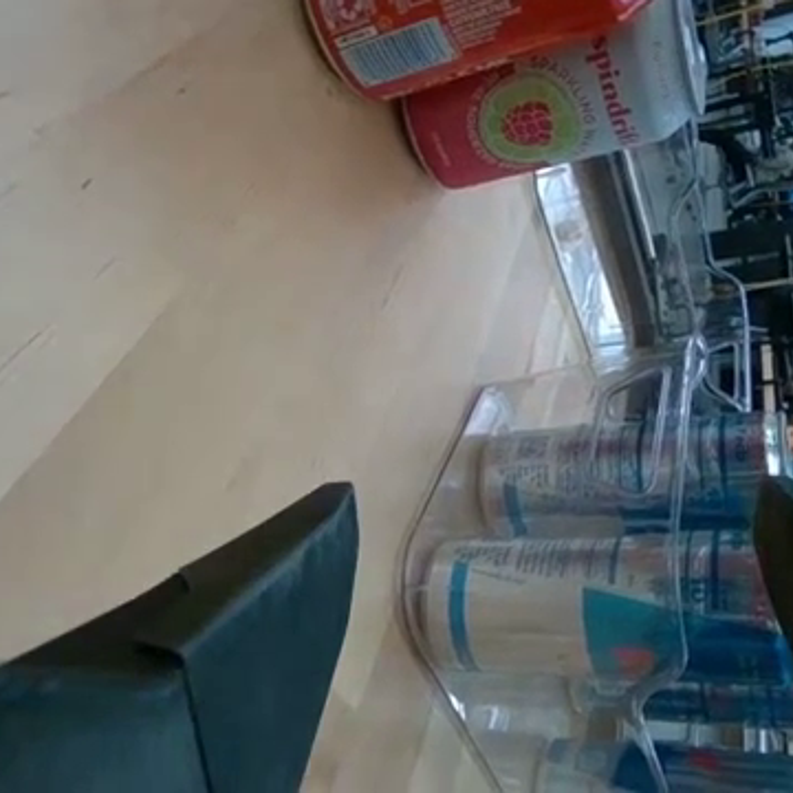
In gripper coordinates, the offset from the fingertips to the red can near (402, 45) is four centimetres left, eight centimetres up and eighteen centimetres forward.
